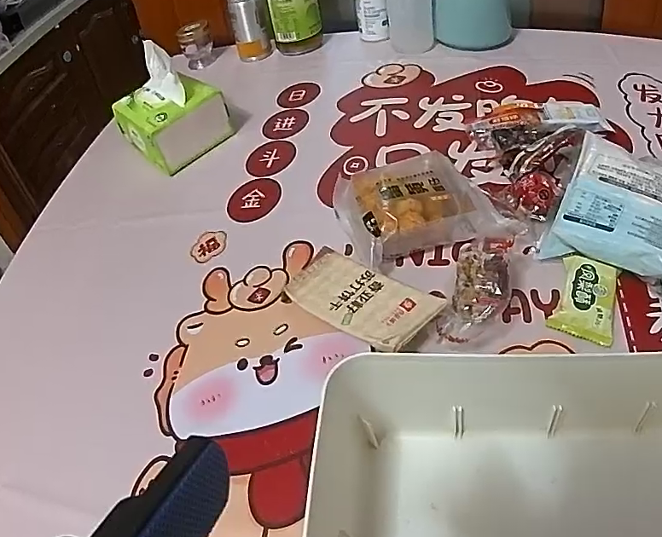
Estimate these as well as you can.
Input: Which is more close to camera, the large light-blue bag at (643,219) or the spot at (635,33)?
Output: Going with the large light-blue bag at (643,219).
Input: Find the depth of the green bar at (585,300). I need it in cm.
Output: It's about 34.1 cm away.
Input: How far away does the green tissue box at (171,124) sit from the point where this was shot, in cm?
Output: It's about 53.9 cm away.
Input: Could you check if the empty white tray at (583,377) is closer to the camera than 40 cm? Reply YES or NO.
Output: YES.
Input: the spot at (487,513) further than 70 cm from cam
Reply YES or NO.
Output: NO.
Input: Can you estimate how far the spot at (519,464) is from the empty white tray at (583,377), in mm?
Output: Somewhere around 75 mm.
